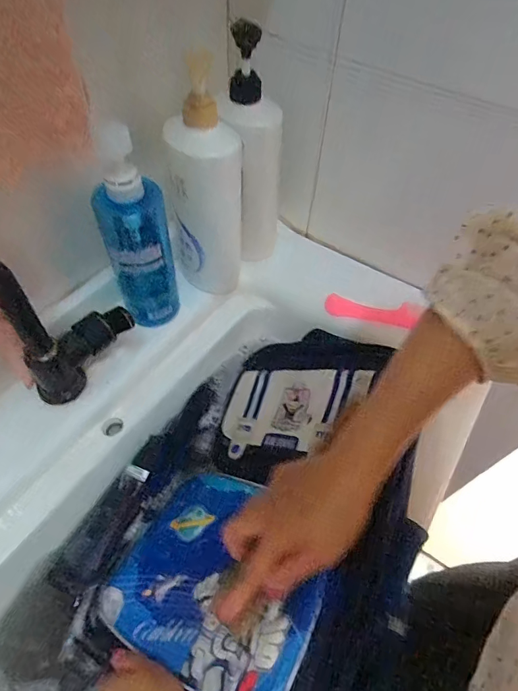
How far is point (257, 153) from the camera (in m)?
0.478
